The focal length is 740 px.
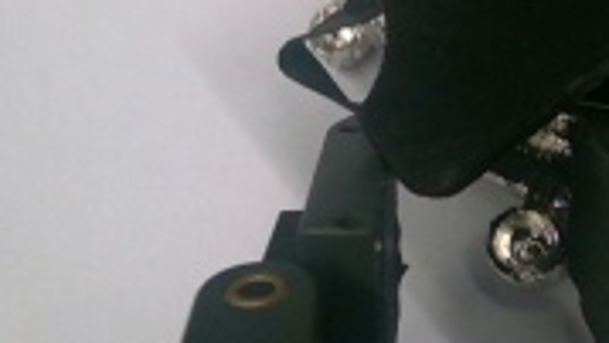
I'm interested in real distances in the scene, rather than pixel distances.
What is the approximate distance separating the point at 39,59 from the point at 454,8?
0.123 metres

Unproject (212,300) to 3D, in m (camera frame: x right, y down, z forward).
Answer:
(-0.008, 0.012, 0.070)

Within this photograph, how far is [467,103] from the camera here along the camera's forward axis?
8.6cm

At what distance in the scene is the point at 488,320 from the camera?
0.114m

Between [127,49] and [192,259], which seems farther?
[127,49]

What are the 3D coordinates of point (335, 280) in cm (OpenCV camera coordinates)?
(0.3, 1.1, 7.4)

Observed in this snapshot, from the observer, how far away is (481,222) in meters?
0.118

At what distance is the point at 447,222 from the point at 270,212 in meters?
0.034

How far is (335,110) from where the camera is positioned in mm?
143

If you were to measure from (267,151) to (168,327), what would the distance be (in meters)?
0.036

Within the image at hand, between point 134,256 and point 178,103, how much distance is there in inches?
1.31

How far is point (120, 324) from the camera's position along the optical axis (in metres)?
0.143

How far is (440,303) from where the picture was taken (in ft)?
0.389

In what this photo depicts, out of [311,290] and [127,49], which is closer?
[311,290]

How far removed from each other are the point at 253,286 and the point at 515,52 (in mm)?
42

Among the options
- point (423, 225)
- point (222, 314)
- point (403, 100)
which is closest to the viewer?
point (222, 314)

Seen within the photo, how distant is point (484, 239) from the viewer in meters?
0.116

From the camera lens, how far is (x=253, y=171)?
145mm

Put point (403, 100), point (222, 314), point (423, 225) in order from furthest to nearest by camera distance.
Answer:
point (423, 225), point (403, 100), point (222, 314)

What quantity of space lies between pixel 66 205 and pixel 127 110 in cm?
2.3

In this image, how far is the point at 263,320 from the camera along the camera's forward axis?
0.067 m

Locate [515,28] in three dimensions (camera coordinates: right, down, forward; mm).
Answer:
(26, -18, 88)
